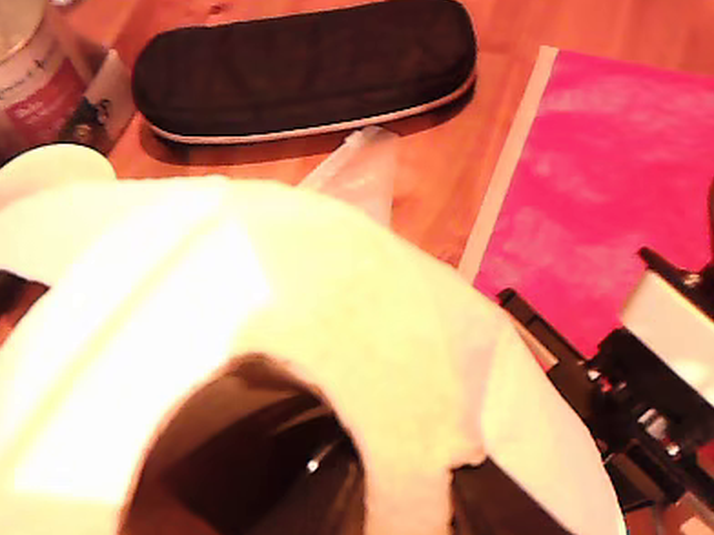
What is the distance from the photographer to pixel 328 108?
21.48 inches

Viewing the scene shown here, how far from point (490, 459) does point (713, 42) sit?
541 mm

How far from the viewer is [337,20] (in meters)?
0.568

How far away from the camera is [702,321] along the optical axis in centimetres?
29.7

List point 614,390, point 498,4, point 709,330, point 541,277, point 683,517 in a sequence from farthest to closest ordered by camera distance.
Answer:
point 498,4
point 541,277
point 683,517
point 614,390
point 709,330

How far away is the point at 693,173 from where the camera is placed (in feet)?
1.708

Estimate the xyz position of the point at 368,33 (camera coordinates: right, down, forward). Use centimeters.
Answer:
(0.8, -15.8, 55.9)

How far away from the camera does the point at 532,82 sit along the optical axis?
0.575 m

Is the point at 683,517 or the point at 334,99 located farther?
the point at 334,99

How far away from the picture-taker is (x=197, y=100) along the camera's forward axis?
0.553 metres

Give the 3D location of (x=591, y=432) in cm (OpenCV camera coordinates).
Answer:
(10.5, 7.4, 36.6)

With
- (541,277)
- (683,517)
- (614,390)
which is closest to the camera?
(614,390)

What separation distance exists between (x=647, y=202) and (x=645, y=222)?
15 mm

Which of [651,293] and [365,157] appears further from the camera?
[365,157]

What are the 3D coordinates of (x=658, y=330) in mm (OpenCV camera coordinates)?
(114, 24, 308)

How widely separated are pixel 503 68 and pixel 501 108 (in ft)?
0.120

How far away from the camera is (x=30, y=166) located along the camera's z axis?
19.65 inches

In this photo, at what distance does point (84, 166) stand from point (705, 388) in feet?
1.197

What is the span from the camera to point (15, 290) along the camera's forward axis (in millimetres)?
541

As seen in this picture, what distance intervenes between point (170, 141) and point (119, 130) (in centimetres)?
5.2

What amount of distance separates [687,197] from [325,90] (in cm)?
24.2

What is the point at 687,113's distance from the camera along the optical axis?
543 mm

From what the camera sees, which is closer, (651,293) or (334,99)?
(651,293)
